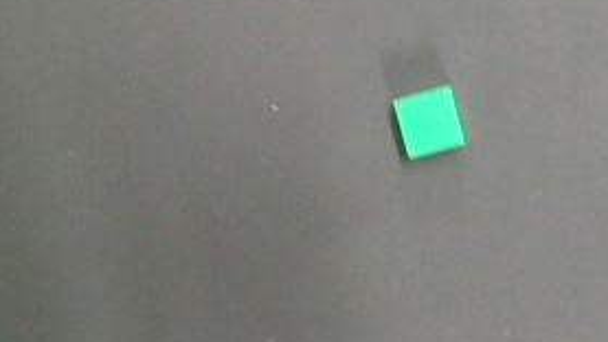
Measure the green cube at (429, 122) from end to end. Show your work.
Physical size ≈ 3.8 cm
Endpoints: (421, 90), (437, 152)
Size in the image = √((437 − 421)² + (152 − 90)²) = 64 px
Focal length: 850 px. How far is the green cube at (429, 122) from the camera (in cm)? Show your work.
Distance = focal length × physical size / size in the image = 850 × 3.8 / 64 = 50.5 cm
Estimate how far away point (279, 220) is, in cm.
57.6
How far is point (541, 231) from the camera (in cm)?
55.8
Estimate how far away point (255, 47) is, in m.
0.55
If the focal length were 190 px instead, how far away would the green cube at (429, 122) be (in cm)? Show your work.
Distance = focal length × physical size / size in the image = 190 × 3.8 / 64 = 11.3 cm
